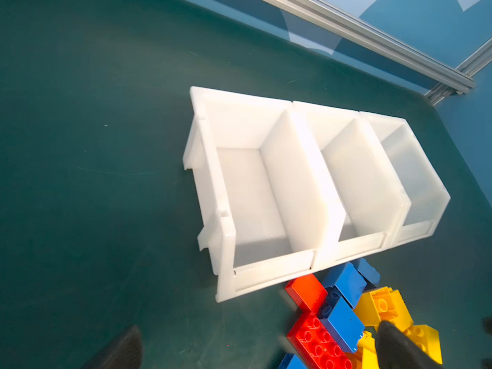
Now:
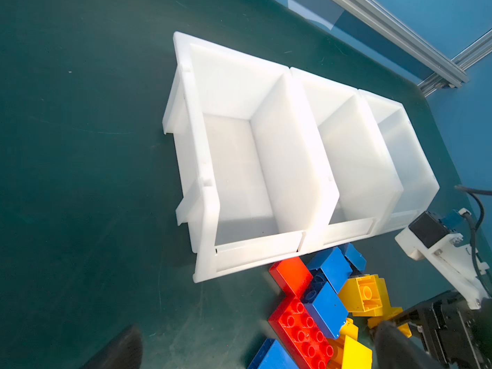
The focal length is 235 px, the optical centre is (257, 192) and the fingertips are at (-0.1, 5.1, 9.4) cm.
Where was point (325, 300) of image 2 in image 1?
[340, 315]
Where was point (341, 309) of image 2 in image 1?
[357, 323]
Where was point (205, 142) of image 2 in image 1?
[220, 178]
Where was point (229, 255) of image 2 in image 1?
[246, 276]
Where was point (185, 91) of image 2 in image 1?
[202, 135]
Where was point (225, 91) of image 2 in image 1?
[235, 128]
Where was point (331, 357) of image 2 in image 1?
out of view
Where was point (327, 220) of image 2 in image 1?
[336, 238]
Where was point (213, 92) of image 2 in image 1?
[225, 130]
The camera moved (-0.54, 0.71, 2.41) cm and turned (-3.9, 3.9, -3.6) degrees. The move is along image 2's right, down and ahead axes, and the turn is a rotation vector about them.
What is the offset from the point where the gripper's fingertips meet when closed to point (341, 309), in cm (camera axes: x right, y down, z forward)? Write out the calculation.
Match in image 1: (357, 323)
Lens distortion: small
With the camera's turn undone = (357, 323) rotated by (3.9, -3.9, 3.6) degrees = (328, 305)
Parallax in x = 328 − 341 = -13 px
Pixels from centre = 328 − 257 = 71 px
Depth = (focal length × move right − pixels from centre × move ahead) / parallax = (235 × (-0.54) − 71 × 2.41) / (-13) = (-126.9 − 171.11) / (-13) = -298.01 / (-13) = 22.9 cm
Right of the camera ≈ 8.2 cm
Down from the camera ≈ 10.6 cm
From the fingertips = (right, down, depth) − fingertips = (8.2, 10.6, 22.9) − (-0.1, 5.1, 9.4) = (8.3, 5.5, 13.5) cm
Between the fingers? no
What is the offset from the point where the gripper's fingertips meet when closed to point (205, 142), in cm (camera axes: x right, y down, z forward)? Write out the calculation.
Match in image 1: (220, 178)
Lens distortion: small, but non-square pixels can throw off triangulation
Depth by eye ≈ 16.4 cm
Right of the camera ≈ -3.7 cm
Down from the camera ≈ -3.3 cm
From the fingertips = (right, down, depth) − fingertips = (-3.7, -3.3, 16.4) − (-0.1, 5.1, 9.4) = (-3.6, -8.4, 7.0) cm
Between the fingers? no
